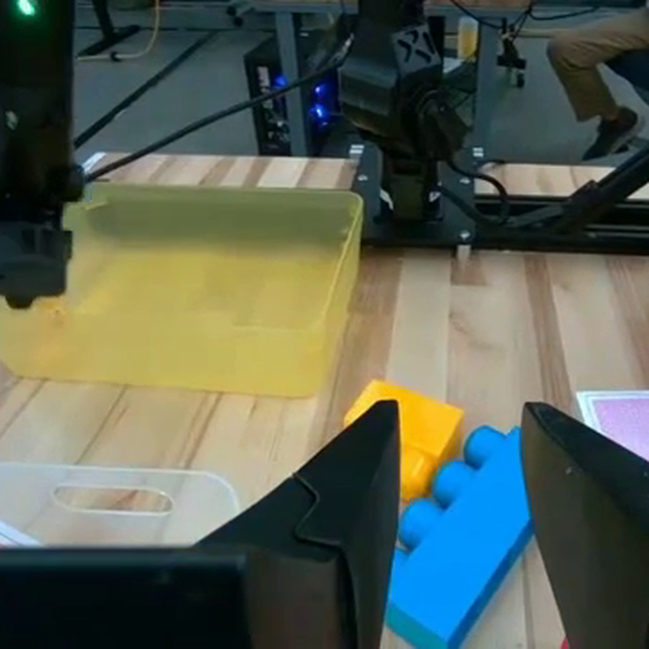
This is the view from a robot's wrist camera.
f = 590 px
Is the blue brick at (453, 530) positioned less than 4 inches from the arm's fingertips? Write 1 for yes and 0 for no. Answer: 0
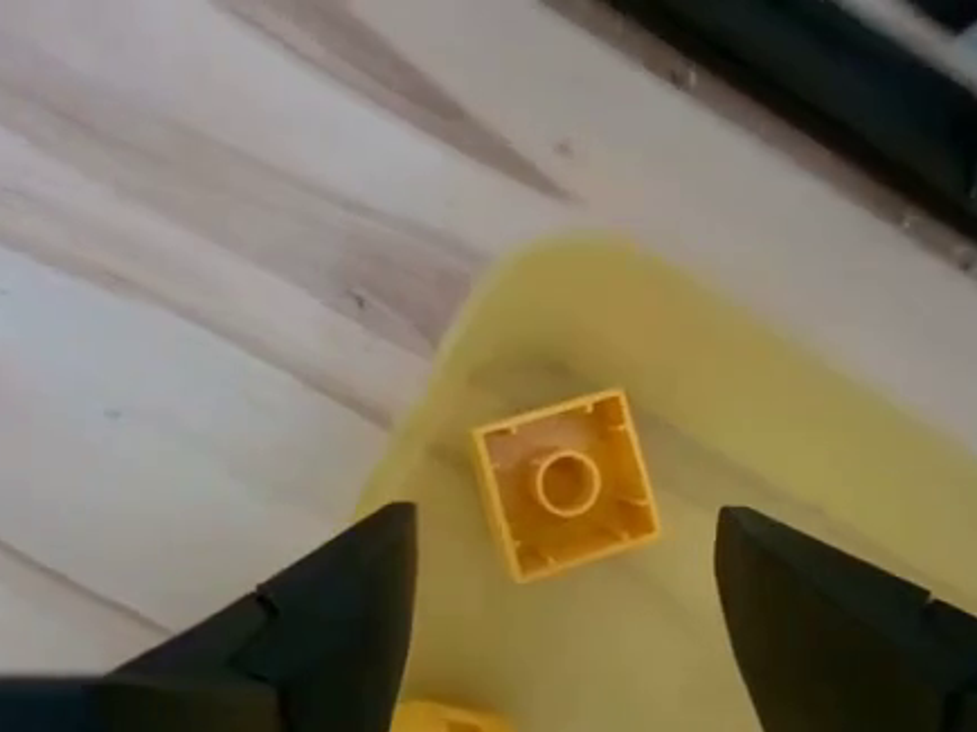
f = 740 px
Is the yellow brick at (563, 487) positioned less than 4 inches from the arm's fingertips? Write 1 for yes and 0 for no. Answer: 1
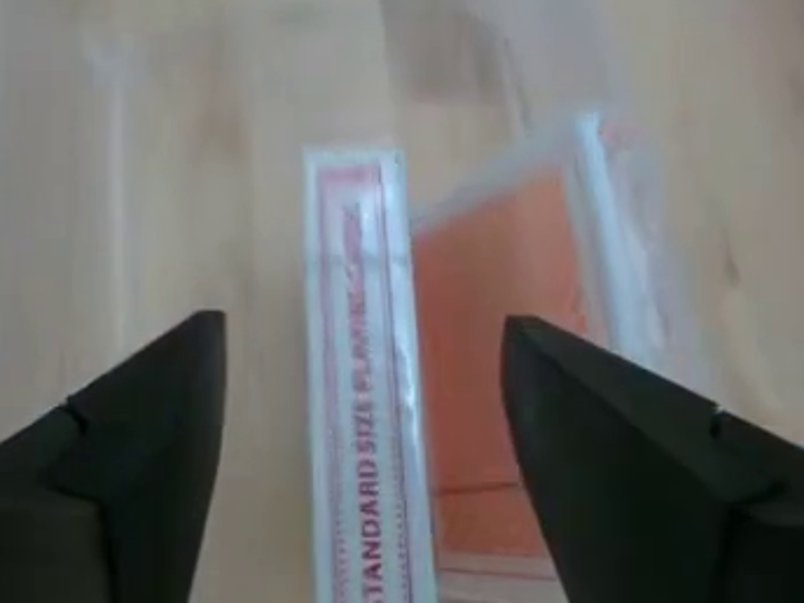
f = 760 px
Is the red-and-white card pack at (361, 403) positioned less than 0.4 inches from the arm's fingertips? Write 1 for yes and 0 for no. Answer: 0
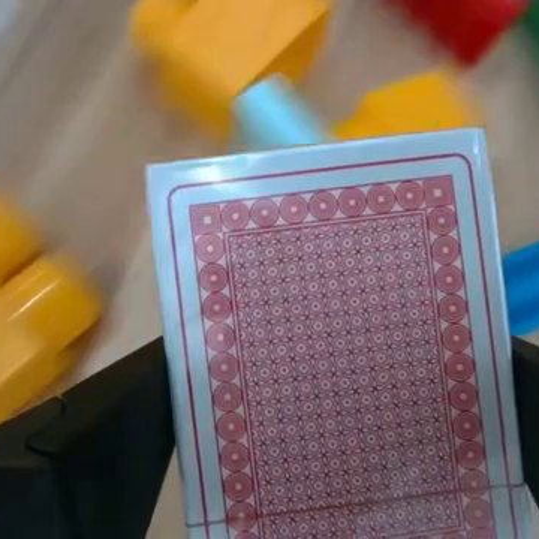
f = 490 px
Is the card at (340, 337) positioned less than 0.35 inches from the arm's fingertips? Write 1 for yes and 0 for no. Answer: 0
